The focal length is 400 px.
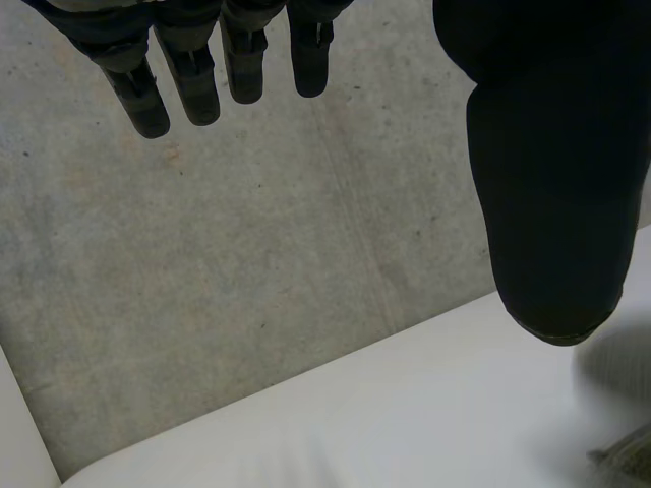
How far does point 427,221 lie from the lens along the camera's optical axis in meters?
0.71

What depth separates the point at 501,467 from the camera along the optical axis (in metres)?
0.33

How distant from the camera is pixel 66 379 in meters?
0.60

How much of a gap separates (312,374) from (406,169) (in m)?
0.38

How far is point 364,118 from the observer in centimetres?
68.2

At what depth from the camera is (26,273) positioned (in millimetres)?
583

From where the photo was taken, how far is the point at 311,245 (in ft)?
2.19

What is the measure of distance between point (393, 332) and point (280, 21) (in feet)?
1.83

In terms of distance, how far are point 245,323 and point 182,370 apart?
12.2cm

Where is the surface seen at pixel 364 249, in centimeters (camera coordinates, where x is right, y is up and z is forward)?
(6.5, -0.4, 68.7)

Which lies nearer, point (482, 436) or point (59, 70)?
point (482, 436)

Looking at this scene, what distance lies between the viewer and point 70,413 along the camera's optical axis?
0.60 metres

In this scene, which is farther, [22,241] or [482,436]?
[22,241]

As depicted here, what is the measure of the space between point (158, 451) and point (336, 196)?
0.47m

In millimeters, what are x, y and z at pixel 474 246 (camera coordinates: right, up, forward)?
(271, 2, 730)

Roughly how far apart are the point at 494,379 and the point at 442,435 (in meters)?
0.11

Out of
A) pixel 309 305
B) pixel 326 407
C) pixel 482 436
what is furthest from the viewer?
pixel 309 305

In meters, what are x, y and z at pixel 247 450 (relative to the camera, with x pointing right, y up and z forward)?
(-0.096, -0.250, 0.486)

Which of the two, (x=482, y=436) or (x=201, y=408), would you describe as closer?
(x=482, y=436)

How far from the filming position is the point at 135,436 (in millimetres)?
617

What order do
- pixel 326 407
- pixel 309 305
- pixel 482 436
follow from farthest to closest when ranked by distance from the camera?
pixel 309 305
pixel 326 407
pixel 482 436

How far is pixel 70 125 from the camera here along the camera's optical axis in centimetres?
59.1

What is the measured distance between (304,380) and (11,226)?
493 millimetres
